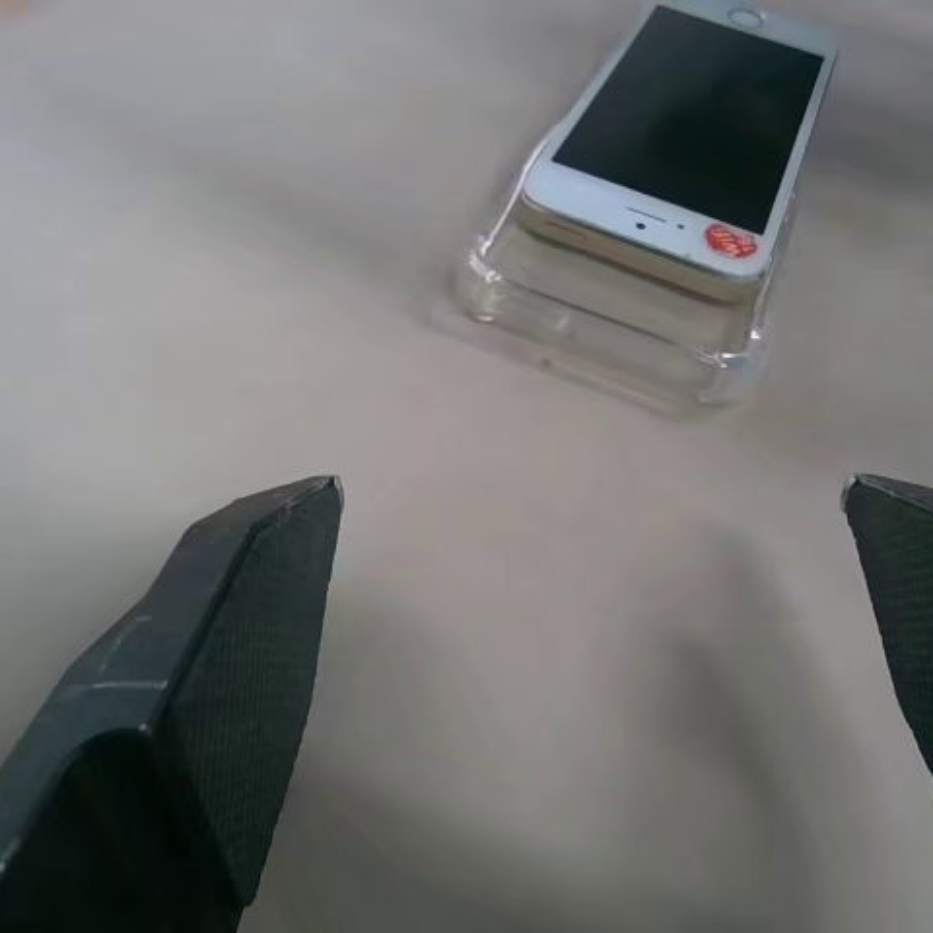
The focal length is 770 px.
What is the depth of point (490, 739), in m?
0.101
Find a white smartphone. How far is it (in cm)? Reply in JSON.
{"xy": [665, 175], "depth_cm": 16.9}
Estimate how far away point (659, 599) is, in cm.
12.0
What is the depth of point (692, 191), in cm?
16.7
